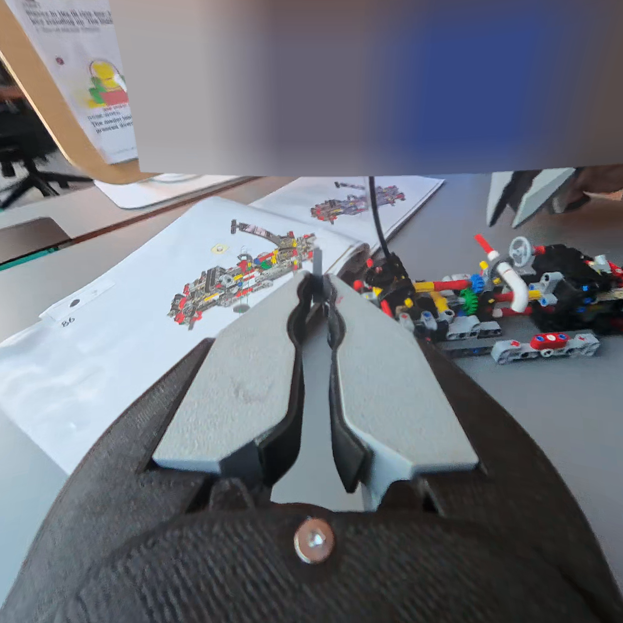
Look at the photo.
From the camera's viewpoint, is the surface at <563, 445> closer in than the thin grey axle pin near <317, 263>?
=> no
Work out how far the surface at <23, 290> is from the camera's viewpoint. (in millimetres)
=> 328
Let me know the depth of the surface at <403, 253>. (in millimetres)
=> 350
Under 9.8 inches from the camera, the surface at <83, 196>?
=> no
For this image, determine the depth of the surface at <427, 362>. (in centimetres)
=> 8.7
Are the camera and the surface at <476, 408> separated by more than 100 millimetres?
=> no
